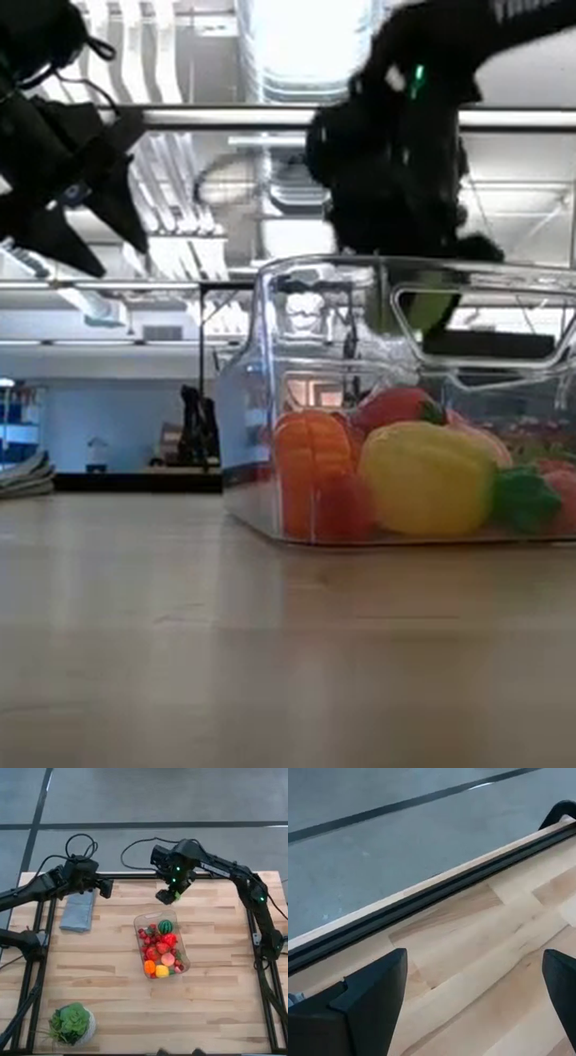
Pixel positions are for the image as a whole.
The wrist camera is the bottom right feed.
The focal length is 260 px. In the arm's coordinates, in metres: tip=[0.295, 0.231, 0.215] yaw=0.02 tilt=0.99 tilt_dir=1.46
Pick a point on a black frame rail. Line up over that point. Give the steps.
Black frame rail: pixel (433, 899)
Where the gripper would land: (424, 1045)
Gap right in the picture: about -0.001 m
Gap up in the picture: about 0.179 m
Picture right, in the arm's axes = (cos(yaw), sin(yaw)) = (cos(0.02), sin(0.02)) = (1.000, 0.020)
Picture up, in the arm's axes = (-sin(yaw), cos(yaw)) = (-0.020, 1.000)
Move = gap right * picture right + gap up * picture up = -0.001 * (1.000, 0.020) + 0.179 * (-0.020, 1.000) = (-0.005, 0.179) m
New position = tip + move = (0.295, 0.231) + (-0.005, 0.179) = (0.290, 0.410) m
Length of the move = sqrt((-0.005)^2 + 0.179^2) = 0.179 m
Lined up already (within 0.02 m)? 0.179 >= 0.02, so no
